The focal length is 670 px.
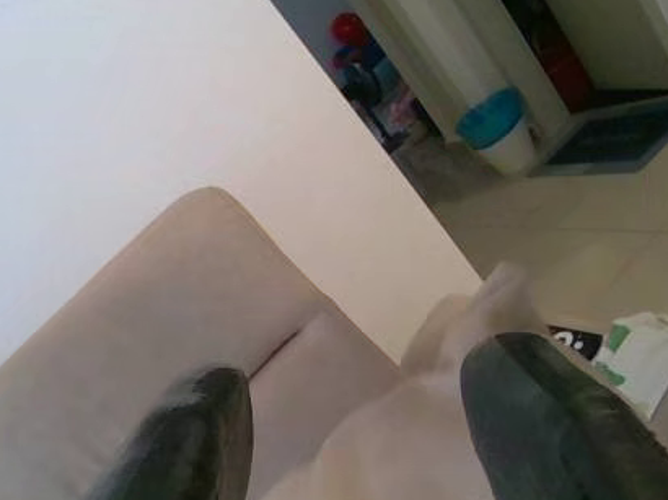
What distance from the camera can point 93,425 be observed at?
2.425 ft

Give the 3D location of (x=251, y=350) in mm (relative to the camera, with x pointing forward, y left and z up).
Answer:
(797, 101, -123)

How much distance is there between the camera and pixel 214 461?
0.233 feet

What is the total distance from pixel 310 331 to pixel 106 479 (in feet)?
2.470

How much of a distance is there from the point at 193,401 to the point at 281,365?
73.2 centimetres

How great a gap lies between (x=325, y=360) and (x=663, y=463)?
749 mm

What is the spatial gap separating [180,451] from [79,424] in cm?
74.4

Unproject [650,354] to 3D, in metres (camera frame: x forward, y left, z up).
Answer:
(0.684, -0.319, -0.106)

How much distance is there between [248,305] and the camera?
0.801 metres

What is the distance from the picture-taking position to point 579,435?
0.071 m

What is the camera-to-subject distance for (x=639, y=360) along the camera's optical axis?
2.241 feet

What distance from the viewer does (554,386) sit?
0.080 meters

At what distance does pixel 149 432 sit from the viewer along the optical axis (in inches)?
2.98

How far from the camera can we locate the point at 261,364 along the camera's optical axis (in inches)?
31.49

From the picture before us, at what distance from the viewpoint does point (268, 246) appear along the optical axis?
0.824 metres

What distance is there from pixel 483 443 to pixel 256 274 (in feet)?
2.371

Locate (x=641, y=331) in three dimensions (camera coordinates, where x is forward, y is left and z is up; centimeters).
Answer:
(71.3, -32.1, -8.7)

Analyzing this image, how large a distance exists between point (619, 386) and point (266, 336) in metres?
0.392
